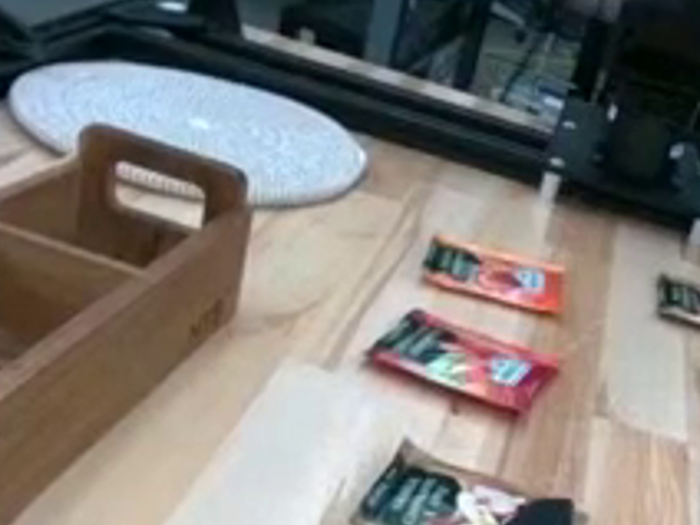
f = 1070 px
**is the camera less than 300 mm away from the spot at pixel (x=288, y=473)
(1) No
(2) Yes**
(1)

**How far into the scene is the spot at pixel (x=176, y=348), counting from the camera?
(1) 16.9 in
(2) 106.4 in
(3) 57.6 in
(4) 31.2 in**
(1)

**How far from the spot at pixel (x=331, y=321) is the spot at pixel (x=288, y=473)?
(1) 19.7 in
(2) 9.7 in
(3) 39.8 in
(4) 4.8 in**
(4)

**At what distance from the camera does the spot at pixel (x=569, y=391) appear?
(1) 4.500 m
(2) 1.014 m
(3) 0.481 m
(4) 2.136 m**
(3)

